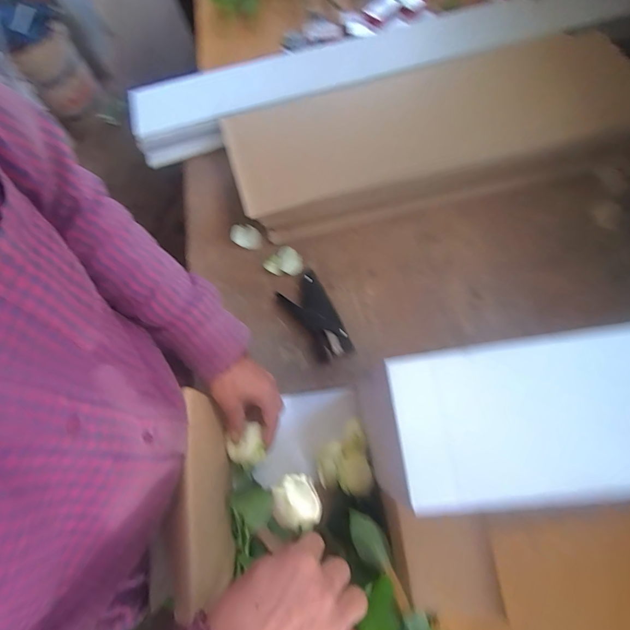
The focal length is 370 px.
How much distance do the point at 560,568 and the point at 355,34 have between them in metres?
0.976

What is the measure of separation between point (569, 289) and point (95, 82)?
1889 mm

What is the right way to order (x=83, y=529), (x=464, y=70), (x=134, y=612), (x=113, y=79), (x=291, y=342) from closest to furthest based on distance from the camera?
(x=83, y=529)
(x=134, y=612)
(x=291, y=342)
(x=464, y=70)
(x=113, y=79)

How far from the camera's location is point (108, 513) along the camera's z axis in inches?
10.86

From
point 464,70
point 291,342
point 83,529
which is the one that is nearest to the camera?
point 83,529

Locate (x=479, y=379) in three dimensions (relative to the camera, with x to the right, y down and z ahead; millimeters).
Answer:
(137, 54, 307)

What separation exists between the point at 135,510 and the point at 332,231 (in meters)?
0.481

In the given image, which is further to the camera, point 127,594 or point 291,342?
point 291,342

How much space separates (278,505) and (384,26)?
861 mm

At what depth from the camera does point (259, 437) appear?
19.15 inches

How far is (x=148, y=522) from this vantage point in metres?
0.351

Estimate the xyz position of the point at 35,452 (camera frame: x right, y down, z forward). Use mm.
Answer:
(-162, 80, 213)

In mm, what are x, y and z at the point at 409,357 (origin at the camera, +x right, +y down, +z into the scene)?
(83, 37, 321)

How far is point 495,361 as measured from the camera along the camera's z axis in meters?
0.307

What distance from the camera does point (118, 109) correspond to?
1.614 meters

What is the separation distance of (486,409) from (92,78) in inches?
77.77

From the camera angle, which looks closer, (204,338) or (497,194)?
(204,338)

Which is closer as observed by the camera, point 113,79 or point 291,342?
point 291,342

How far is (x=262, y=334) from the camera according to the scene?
1.942ft

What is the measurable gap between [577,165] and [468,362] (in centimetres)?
54.4

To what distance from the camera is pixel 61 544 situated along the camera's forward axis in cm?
24.3

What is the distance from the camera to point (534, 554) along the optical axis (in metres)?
0.478

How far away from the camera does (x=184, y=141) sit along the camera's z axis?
2.209 feet
